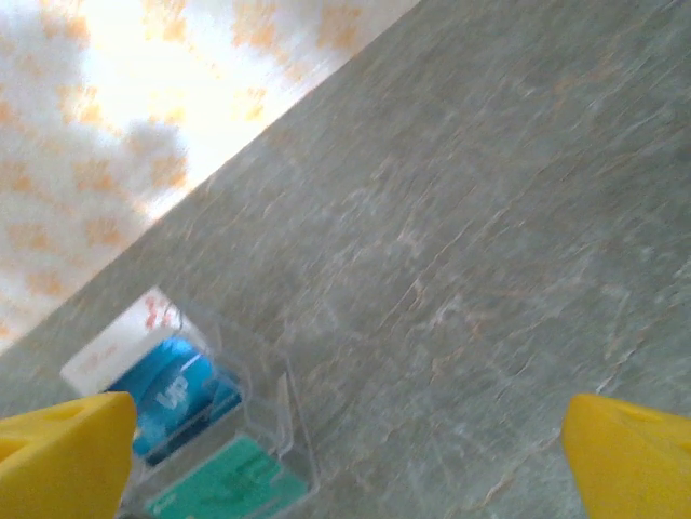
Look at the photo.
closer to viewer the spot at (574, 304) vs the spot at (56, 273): spot at (574, 304)
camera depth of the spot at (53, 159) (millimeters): 518
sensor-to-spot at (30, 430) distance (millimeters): 73
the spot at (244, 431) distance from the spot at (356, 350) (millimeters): 86
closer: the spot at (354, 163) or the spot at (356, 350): spot at (356, 350)
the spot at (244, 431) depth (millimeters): 240
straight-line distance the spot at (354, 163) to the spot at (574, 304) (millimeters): 235
